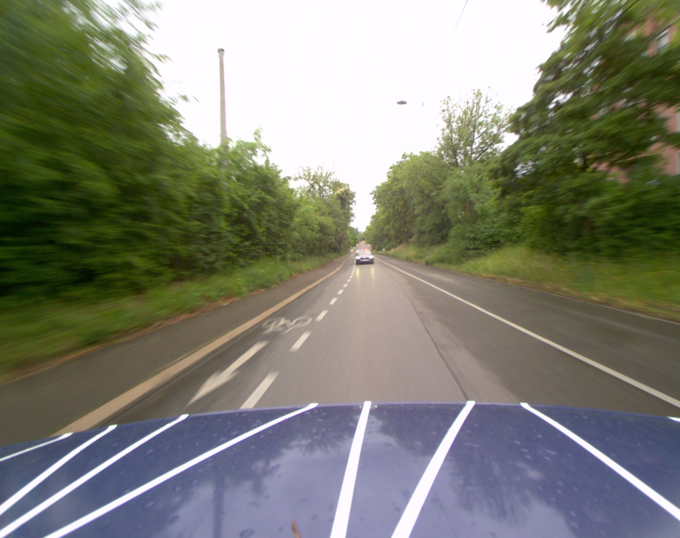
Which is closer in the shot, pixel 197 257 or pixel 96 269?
pixel 96 269

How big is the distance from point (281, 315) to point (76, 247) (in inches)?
167

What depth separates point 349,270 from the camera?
2308 cm

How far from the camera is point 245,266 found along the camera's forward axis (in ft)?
40.4

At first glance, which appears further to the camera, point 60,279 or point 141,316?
point 141,316

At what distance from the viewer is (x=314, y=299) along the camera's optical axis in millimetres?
10609

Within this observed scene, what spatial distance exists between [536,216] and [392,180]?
3759cm

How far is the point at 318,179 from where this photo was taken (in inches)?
1409

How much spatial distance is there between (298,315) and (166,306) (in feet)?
9.59

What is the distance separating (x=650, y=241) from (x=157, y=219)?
41.3ft

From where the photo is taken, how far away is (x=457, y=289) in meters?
11.8

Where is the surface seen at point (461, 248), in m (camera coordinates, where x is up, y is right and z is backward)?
(1.39, 8.21, -19.71)

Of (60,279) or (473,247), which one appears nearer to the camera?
(60,279)

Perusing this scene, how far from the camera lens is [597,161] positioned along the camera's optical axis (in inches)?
402

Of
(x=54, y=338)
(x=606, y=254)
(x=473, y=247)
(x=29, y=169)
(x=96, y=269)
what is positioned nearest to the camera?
(x=29, y=169)

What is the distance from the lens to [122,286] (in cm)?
697

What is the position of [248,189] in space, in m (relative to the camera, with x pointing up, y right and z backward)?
(3.02, -3.38, -11.79)

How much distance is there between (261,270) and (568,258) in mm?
12164

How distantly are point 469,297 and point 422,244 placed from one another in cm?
2770

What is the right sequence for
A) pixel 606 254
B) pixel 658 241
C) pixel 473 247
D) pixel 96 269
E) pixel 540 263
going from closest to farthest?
1. pixel 96 269
2. pixel 658 241
3. pixel 606 254
4. pixel 540 263
5. pixel 473 247

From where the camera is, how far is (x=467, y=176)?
19.9m

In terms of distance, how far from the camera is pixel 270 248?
16490mm

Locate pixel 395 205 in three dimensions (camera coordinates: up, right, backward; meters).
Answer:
(10.49, 9.36, -49.02)
